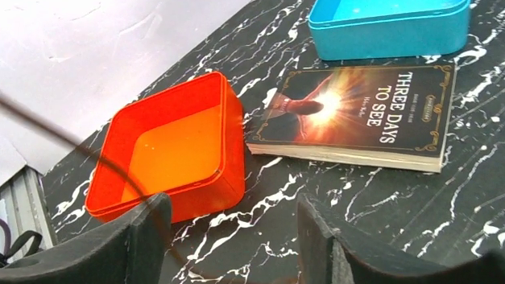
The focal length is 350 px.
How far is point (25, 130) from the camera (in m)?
0.608
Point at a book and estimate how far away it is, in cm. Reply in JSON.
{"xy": [358, 116], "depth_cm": 38.8}
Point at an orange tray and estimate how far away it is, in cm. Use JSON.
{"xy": [173, 148], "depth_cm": 50.4}
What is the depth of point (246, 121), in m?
0.476
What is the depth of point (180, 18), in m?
0.668
